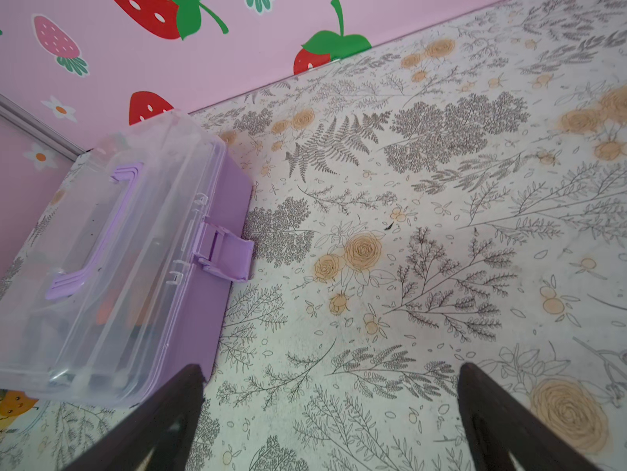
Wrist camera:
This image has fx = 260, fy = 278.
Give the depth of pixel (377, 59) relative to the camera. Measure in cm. Close to 40.1cm.
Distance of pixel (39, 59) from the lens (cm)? Maybe 54.3cm.
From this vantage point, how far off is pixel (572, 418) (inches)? Depth: 6.3in.
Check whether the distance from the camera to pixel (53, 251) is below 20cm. nope
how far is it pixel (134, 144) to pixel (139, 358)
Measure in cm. ~21.0cm
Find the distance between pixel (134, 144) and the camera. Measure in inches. That's 11.8in.
